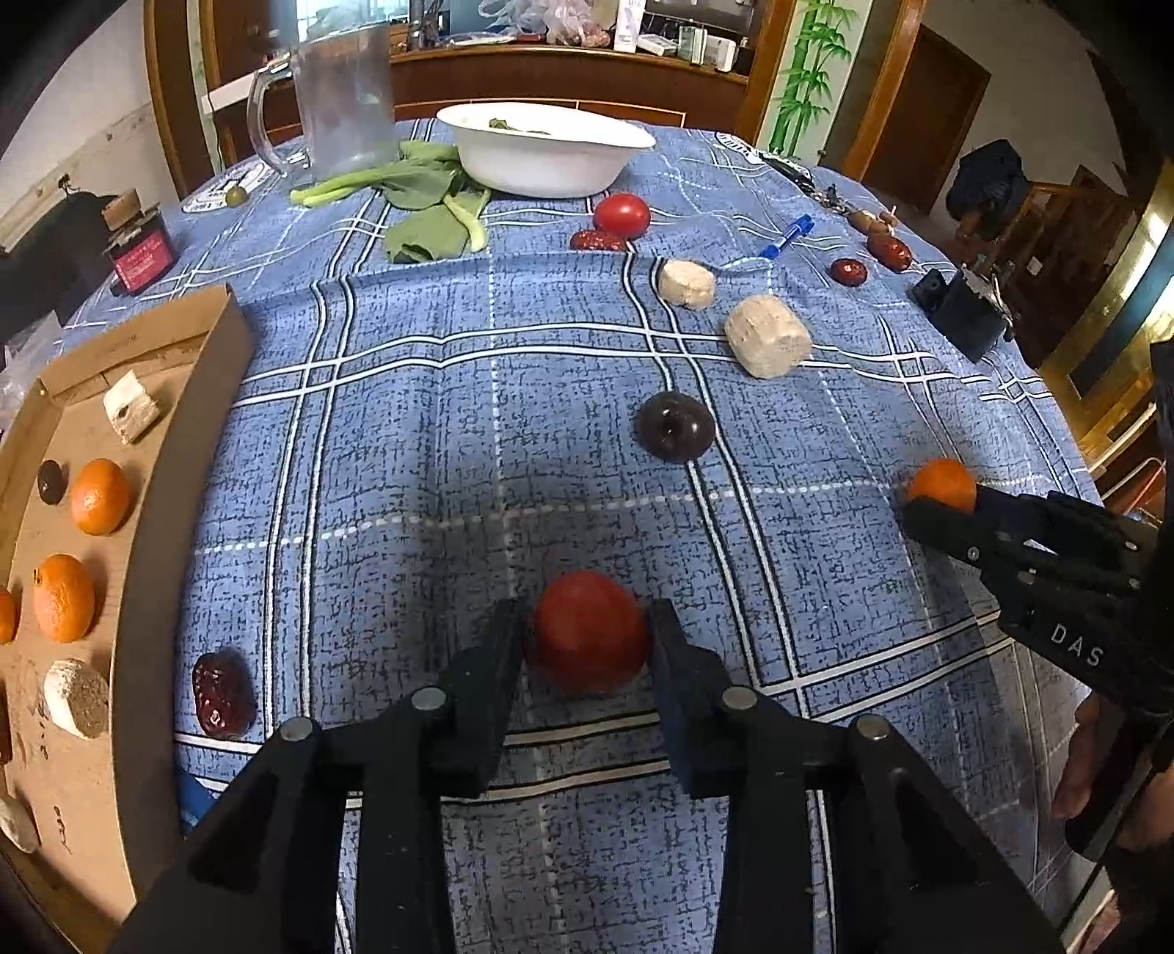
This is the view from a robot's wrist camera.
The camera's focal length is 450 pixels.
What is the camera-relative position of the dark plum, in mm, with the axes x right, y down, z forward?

[30, -23, 149]

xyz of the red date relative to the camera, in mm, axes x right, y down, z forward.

[-107, 59, 90]

